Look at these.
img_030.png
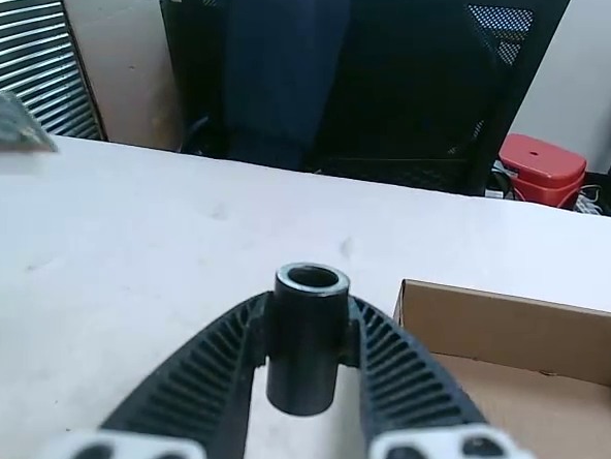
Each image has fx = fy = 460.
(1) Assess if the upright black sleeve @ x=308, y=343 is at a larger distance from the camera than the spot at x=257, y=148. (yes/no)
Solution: No.
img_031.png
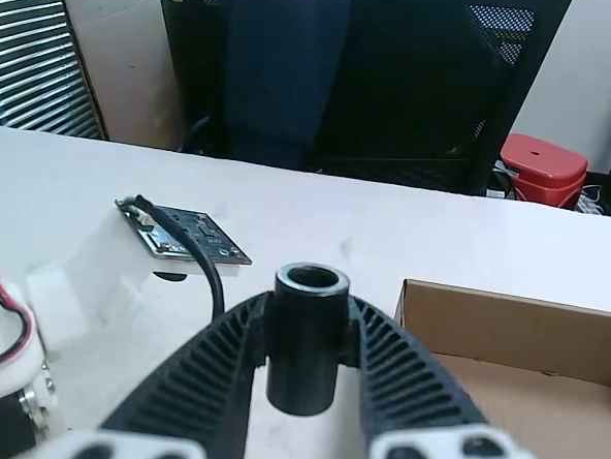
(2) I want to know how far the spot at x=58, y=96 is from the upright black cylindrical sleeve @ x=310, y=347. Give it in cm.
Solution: Around 123.9 centimetres.
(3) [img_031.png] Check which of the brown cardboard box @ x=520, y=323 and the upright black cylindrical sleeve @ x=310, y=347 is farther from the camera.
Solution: The brown cardboard box.
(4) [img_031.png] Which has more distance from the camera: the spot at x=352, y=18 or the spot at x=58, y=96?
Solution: The spot at x=58, y=96.
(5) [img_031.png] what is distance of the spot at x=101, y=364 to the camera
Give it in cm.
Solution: Around 26.6 centimetres.
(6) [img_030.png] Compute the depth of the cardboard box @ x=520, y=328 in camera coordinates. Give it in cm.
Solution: Around 26.4 centimetres.
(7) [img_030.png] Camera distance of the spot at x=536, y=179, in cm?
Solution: Around 177.6 centimetres.
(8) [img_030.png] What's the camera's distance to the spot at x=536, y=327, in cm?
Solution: Around 26.1 centimetres.
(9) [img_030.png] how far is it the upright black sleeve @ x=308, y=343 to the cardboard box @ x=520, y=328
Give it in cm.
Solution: Around 19.3 centimetres.
